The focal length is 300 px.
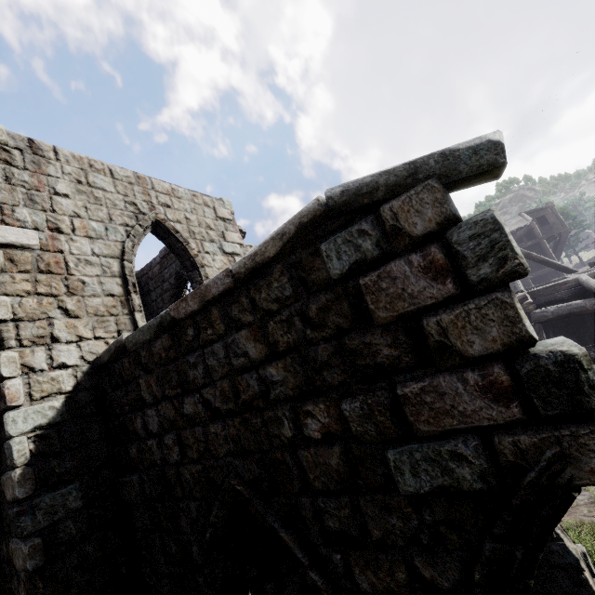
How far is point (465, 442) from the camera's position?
1.96 metres

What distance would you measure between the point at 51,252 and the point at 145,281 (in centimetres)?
732

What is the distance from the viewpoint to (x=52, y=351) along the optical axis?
473cm

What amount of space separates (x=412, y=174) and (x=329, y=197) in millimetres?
649

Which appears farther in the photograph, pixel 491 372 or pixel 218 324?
pixel 218 324

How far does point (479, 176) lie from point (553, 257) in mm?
31762

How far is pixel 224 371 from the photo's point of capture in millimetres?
3301

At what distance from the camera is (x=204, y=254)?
817cm

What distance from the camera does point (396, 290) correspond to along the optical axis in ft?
7.16

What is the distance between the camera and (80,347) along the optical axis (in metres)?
5.05

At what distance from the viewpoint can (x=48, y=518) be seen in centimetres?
399

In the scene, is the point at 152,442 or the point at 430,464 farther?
the point at 152,442

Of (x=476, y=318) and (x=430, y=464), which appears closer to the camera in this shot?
(x=476, y=318)

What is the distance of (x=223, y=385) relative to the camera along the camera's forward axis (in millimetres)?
3314

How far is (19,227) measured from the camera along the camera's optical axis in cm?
503

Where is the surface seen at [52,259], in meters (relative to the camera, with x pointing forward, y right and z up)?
(5.23, -4.31, 0.66)

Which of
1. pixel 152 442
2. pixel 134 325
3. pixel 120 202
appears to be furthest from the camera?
pixel 120 202

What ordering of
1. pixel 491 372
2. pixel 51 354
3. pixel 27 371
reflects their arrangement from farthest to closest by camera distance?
1. pixel 51 354
2. pixel 27 371
3. pixel 491 372

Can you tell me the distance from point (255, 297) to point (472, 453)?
7.09 ft

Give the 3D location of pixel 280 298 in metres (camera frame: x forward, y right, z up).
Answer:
(2.85, -0.16, -0.01)

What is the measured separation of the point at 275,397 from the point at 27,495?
384cm

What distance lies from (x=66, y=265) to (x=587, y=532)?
12.0 meters

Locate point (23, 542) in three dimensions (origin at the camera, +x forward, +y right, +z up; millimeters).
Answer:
(3803, -3500, -3131)
